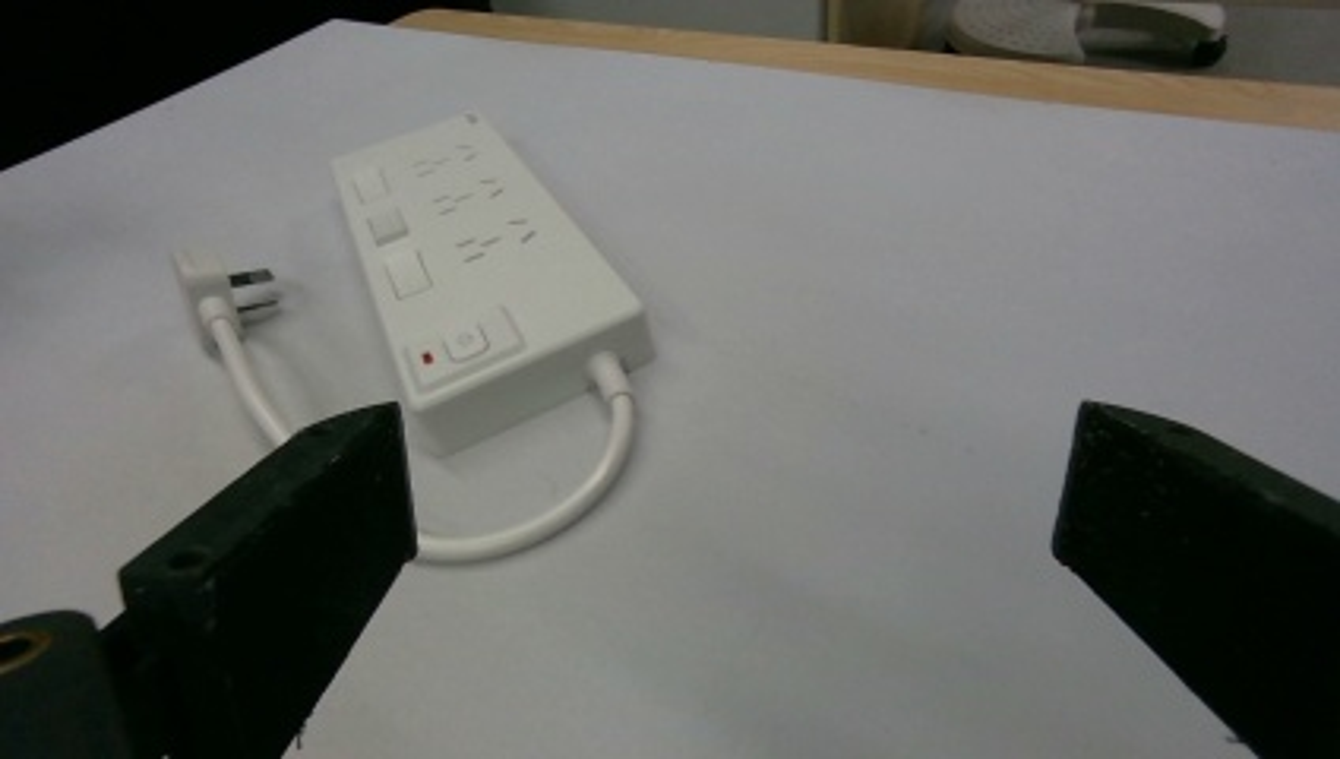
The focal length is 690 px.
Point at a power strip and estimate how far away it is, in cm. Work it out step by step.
Position in the image: (504, 302)
Endpoints: (378, 310), (585, 241)
Span in pixels = sqrt((585 - 378)**2 + (310 - 241)**2) = 218 px
Real span ~ 8.3 cm
Distance = focal length * real span / span in pixels = 690 * 8.3 / 218 = 26.3 cm
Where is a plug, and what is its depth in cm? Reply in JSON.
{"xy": [207, 283], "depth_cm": 27.7}
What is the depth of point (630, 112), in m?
0.406
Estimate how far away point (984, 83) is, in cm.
41.4
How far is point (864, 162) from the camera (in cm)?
33.2
